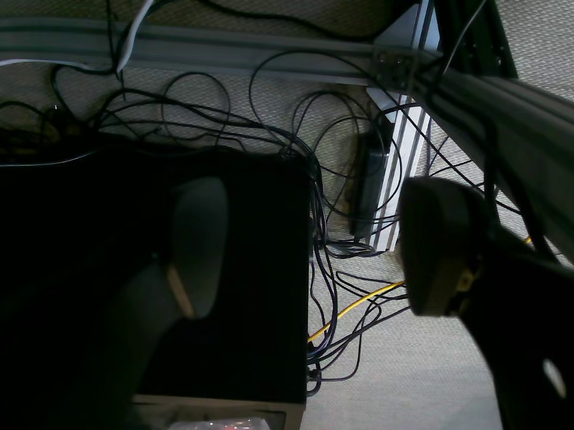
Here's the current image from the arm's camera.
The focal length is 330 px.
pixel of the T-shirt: no T-shirt in view
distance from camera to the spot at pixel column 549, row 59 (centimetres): 60.8
